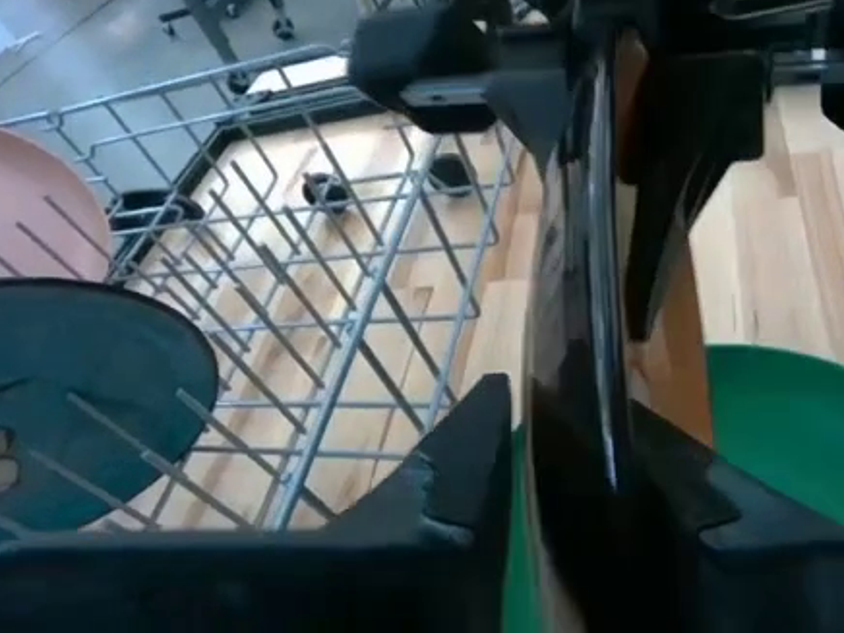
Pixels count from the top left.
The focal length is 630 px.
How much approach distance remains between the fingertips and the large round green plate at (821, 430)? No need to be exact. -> 17 centimetres
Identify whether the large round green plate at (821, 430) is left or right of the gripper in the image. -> Right
